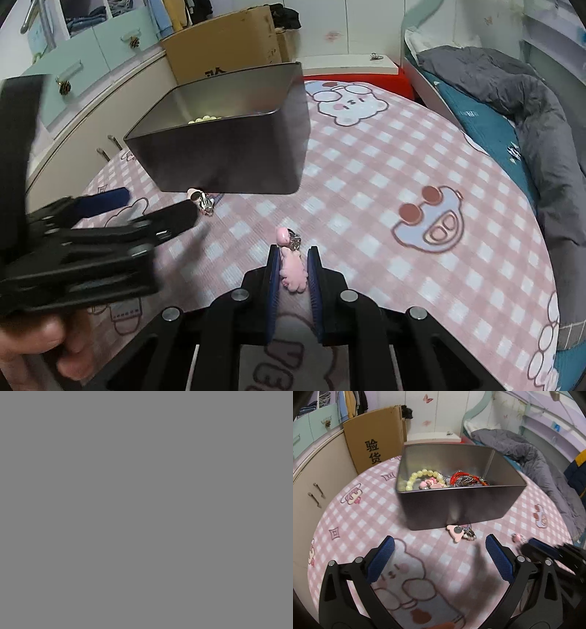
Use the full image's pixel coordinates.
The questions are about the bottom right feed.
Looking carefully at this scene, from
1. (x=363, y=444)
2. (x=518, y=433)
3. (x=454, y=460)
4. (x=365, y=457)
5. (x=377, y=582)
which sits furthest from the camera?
(x=518, y=433)

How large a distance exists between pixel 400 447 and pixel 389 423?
0.752 ft

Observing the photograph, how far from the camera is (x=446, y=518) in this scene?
0.124m

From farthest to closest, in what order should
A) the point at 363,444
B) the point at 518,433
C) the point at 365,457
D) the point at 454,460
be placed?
the point at 518,433
the point at 365,457
the point at 363,444
the point at 454,460

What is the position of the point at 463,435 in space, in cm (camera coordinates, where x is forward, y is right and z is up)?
(131.4, 31.4, 94.2)

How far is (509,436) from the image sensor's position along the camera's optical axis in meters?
1.054

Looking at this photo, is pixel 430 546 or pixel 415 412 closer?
pixel 430 546

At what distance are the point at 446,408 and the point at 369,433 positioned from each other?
3.441ft

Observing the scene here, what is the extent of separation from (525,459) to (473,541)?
1127mm

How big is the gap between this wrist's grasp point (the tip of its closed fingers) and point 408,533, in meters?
0.040

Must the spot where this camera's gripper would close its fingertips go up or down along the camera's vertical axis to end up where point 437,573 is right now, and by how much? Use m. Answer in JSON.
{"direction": "down", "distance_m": 0.040}

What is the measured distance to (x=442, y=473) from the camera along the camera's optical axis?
0.615ft

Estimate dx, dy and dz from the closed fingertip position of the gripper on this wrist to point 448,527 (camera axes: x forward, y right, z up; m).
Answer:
(0.005, 0.010, 0.006)

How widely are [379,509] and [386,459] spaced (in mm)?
829

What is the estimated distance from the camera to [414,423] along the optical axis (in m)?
1.160

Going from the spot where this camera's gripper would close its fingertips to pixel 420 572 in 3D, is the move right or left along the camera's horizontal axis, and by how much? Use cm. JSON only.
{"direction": "left", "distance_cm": 2.1}

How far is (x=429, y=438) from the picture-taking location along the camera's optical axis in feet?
3.716

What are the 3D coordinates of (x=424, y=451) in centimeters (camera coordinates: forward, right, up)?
(14.9, -2.3, 7.6)

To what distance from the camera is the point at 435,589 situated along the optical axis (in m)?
0.094

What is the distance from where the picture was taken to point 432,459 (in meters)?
0.163

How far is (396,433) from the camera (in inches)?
25.90

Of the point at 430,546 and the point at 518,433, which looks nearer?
the point at 430,546

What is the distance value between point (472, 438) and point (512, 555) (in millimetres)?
1390

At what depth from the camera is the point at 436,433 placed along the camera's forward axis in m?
1.270

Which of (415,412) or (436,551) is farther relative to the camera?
(415,412)

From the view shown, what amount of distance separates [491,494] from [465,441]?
147.6cm

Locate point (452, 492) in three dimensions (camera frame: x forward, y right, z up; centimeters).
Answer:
(9.2, 1.0, 0.9)
